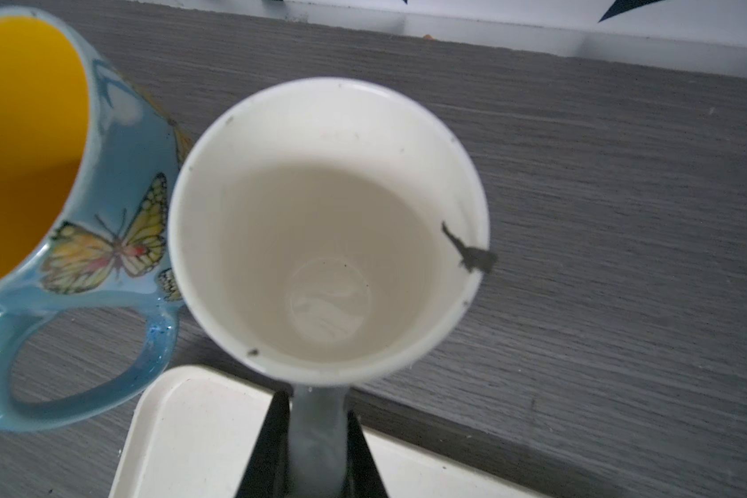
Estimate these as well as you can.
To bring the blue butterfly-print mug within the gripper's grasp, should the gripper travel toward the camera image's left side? yes
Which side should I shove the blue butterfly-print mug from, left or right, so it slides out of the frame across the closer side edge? right
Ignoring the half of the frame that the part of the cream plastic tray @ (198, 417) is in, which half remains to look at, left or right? right
